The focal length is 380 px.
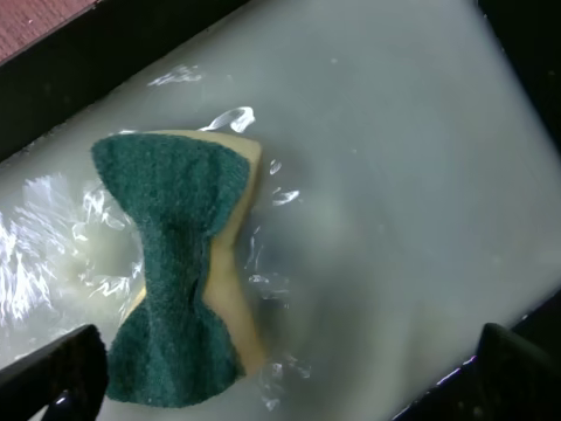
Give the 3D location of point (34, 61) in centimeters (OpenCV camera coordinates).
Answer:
(-6.7, -4.1, 10.5)

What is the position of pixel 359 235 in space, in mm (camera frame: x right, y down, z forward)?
(32, 10, 154)

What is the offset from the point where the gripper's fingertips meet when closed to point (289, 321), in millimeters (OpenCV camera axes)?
(2, 11, 58)

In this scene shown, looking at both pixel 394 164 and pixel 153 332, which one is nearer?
pixel 153 332

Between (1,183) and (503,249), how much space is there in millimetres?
199

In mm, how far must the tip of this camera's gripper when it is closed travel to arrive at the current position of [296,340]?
62

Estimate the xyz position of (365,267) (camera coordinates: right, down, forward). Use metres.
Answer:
(0.035, 0.023, 0.155)

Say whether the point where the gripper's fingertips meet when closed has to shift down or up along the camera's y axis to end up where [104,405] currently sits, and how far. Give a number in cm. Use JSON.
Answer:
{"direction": "down", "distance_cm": 4.1}

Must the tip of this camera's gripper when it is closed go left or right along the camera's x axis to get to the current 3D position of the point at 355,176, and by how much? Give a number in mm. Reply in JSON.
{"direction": "right", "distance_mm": 29}

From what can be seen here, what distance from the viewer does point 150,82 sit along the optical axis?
0.465 ft

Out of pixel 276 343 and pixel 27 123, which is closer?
pixel 27 123

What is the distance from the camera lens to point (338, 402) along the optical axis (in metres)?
0.157

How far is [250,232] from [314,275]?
0.103 ft

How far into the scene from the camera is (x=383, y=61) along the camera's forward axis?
0.496 ft

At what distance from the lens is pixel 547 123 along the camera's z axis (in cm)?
15.5

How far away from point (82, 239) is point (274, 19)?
4.34 inches

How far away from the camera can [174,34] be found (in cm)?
13.3

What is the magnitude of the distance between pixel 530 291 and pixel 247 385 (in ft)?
0.421

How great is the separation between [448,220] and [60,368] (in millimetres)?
143

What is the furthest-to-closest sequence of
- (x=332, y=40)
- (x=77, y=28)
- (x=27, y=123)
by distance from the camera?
1. (x=332, y=40)
2. (x=27, y=123)
3. (x=77, y=28)

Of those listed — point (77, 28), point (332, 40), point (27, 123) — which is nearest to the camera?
point (77, 28)

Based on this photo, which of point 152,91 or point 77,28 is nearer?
point 77,28

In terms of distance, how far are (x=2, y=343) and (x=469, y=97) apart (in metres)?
0.206

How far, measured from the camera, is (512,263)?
161 millimetres

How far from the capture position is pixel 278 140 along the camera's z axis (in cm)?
14.9

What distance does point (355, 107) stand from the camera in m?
0.151

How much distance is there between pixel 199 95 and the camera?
0.144m
